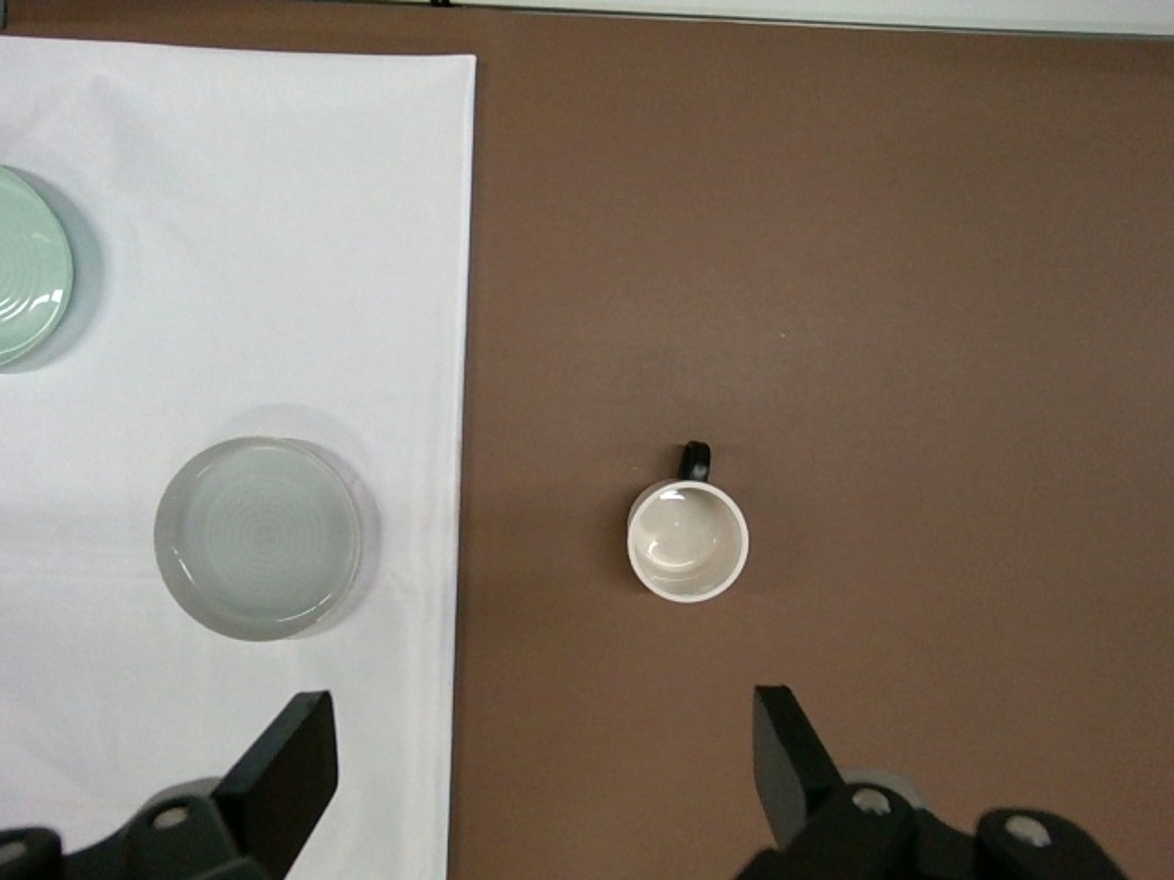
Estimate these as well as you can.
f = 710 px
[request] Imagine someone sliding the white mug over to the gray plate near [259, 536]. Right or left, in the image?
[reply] left
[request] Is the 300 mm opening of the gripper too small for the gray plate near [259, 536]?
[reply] No
